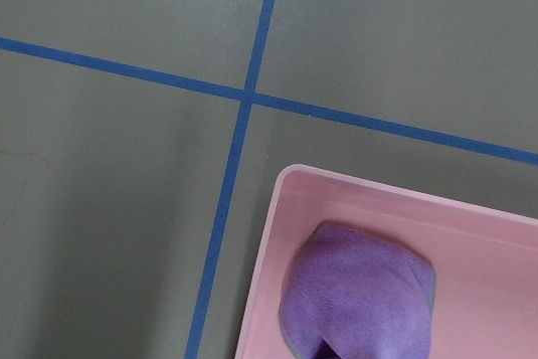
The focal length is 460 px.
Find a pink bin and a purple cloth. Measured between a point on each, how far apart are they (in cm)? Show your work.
Pink bin: at (494, 259), depth ≈ 39.2 cm
Purple cloth: at (358, 295), depth ≈ 32.5 cm
Offset across the image ≈ 13.2 cm
Depth offset = 39.2 − 32.5 = 6.7 cm
Total distance = √(offset across the image² + depth offset²) = √(13.2² + 6.7²) = 14.8 cm
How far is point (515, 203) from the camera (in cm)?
40.3
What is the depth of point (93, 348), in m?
0.375
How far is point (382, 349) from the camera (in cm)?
29.4
